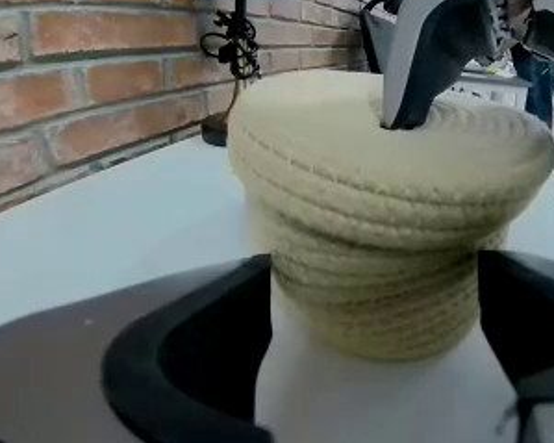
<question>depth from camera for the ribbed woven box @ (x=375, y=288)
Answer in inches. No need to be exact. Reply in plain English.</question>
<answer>Seen from the camera, the ribbed woven box @ (x=375, y=288) lies at a depth of 4 inches.</answer>
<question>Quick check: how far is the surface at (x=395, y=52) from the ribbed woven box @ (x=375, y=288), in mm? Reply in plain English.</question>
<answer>Measured in 3D, the distance from the surface at (x=395, y=52) to the ribbed woven box @ (x=375, y=288) is 120 millimetres.</answer>
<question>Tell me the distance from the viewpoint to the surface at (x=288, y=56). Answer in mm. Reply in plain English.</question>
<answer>From the lens, the surface at (x=288, y=56) is about 584 millimetres away.</answer>
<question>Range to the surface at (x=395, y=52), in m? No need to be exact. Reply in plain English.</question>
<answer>The distance between the lens and the surface at (x=395, y=52) is 0.12 metres.</answer>
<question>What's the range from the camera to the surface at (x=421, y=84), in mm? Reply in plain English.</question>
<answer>The distance between the lens and the surface at (x=421, y=84) is 123 millimetres.</answer>
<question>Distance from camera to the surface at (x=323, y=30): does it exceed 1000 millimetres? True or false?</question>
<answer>False</answer>
